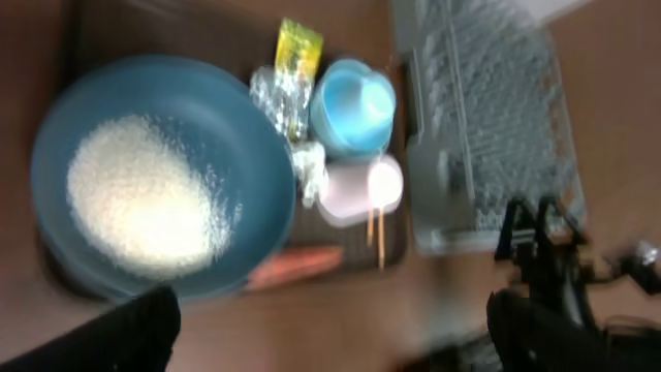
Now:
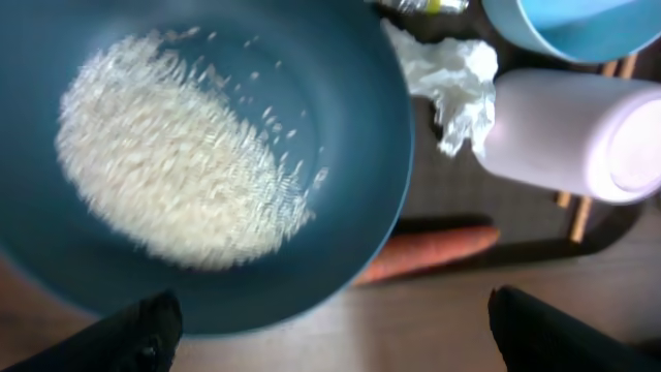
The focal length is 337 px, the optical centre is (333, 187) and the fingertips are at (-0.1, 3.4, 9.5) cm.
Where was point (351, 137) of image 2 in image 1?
[258, 185]
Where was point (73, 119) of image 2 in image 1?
[86, 153]
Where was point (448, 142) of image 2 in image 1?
[306, 199]
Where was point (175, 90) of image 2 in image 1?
[155, 146]
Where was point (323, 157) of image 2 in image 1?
[239, 197]
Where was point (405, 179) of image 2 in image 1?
[289, 216]
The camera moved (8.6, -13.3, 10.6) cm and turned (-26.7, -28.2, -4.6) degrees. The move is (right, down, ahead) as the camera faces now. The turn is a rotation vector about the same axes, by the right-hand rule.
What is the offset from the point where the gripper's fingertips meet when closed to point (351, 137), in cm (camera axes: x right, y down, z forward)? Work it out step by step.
In image 1: (258, 185)
Lens distortion: small
Corrected for the turn = (258, 185) rotated by (26.7, 28.2, 4.6) degrees = (440, 10)
Shift in y = 10 − 137 = -127 px
Pixels from centre = 10 − 187 = -177 px
Depth = (focal length × move down − pixels from centre × move ahead) ÷ shift = (337 × (-13.3) − (-177) × 10.6) ÷ (-127) = (-4482.1 − (-1876.2)) ÷ (-127) = -2605.9 ÷ (-127) = 20.5 cm
Right of the camera = (x − centre x) × depth ÷ focal length = (351 − 333) × 20.5 ÷ 337 = 1.1 cm
Down from the camera = (y − centre y) × depth ÷ focal length = (137 − 187) × 20.5 ÷ 337 = -3.0 cm
From the fingertips = (right, down, depth) − fingertips = (1.1, -3.0, 20.5) − (-0.1, 3.4, 9.5) = (1.2, -6.4, 11.0) cm
Would closing now pinch that exact spot? no
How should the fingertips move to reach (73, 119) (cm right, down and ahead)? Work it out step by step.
In image 1: (86, 153)
Lens distortion: small
Corrected for the turn = (86, 153) rotated by (26.7, 28.2, 4.6) degrees = (277, -17)
Shift in x = 277 − 73 = 204 px
Pixels from centre = 277 − 333 = -56 px
Depth = (focal length × move right − pixels from centre × move ahead) ÷ shift = (337 × 8.6 − (-56) × 10.6) ÷ 204 = (2898.2 − (-593.6)) ÷ 204 = 3491.8 ÷ 204 = 17.1 cm
Right of the camera ≈ -13.4 cm
Down from the camera ≈ -3.5 cm
From the fingertips = (right, down, depth) − fingertips = (-13.4, -3.5, 17.1) − (-0.1, 3.4, 9.5) = (-13.3, -6.9, 7.6) cm
Would closing now pinch that exact spot? no
